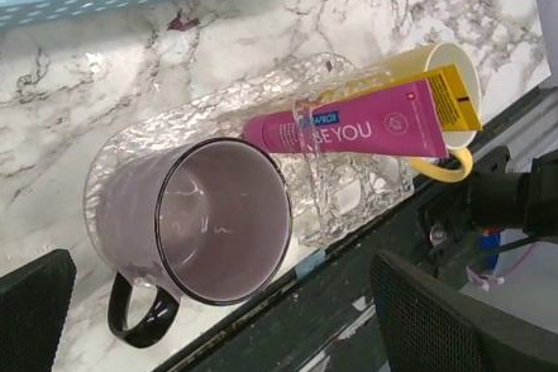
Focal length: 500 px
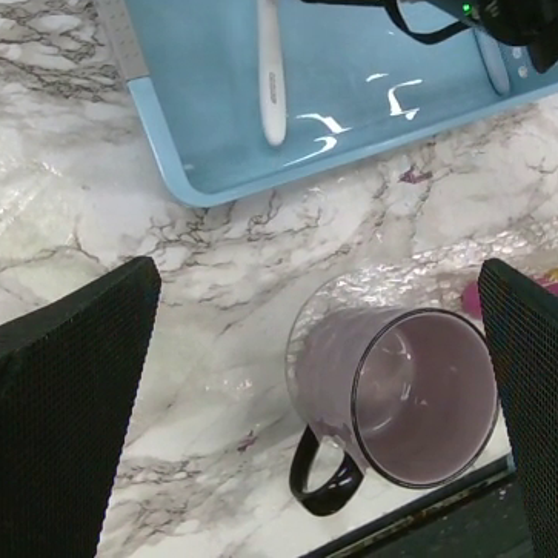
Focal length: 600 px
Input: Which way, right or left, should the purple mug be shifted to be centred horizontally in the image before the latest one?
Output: Right.
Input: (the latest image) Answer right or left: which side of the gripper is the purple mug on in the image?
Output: Right.
